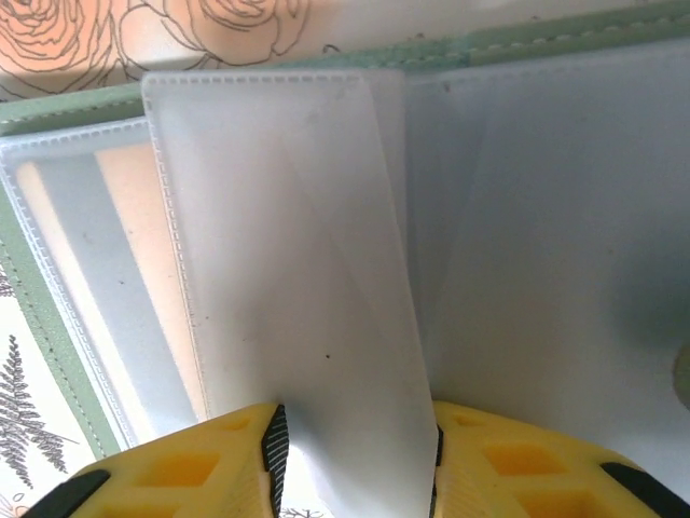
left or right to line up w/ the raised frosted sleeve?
Left.
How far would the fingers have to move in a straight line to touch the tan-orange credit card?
About 5.6 centimeters.
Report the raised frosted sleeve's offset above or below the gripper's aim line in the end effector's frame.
Up by 4.1 centimeters.
